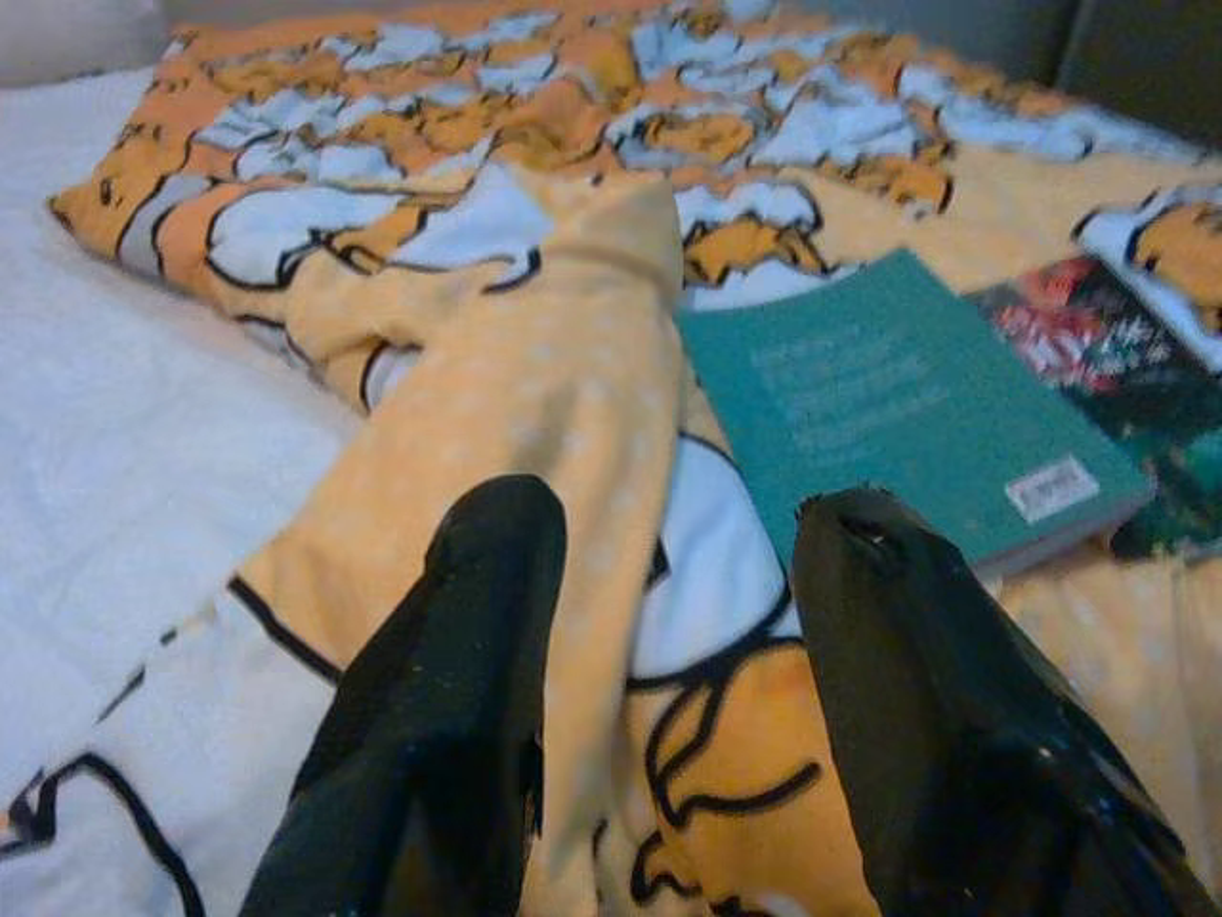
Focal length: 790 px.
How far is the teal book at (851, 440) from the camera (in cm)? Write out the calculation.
Real size ≈ 13.5 cm
Edges: (749, 486), (1023, 364)
Size in the image = √((1023 - 749)² + (486 - 364)²) = 300 px
Distance = focal length × real size / size in the image = 790 × 13.5 / 300 = 35.5 cm
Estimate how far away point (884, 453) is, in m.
0.334
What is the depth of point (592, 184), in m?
0.473
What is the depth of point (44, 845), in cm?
24.2
